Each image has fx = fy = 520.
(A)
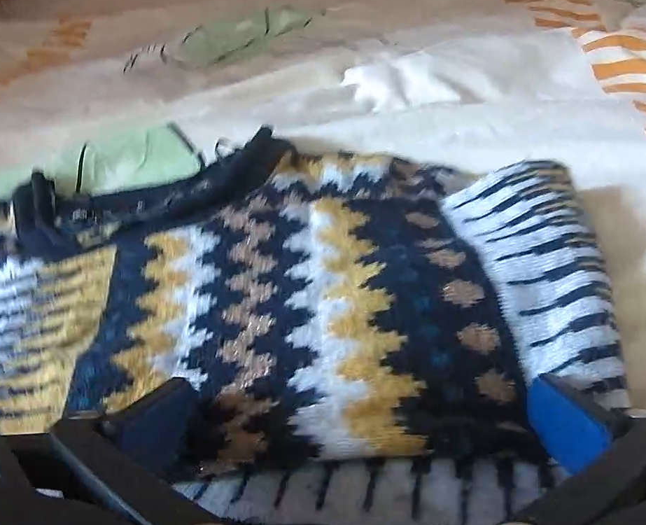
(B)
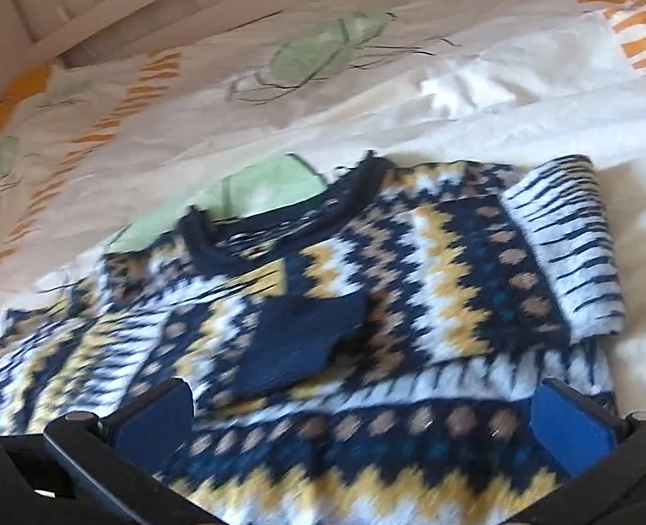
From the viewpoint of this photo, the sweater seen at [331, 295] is 291 mm away.
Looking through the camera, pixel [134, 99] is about 956 mm away.
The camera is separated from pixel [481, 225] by 278 mm.
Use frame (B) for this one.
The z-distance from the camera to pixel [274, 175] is 443 mm.
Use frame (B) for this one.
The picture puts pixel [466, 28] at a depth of 573 mm.
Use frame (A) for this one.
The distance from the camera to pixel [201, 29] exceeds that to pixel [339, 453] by 606 mm.
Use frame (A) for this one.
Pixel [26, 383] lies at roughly 161 mm from the camera.
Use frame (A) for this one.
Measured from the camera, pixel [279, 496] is 110 mm away.
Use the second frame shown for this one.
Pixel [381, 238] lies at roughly 302 mm from the camera.
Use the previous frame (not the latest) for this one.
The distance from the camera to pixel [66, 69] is 662 mm.
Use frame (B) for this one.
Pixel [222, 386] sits 254 mm from the camera.
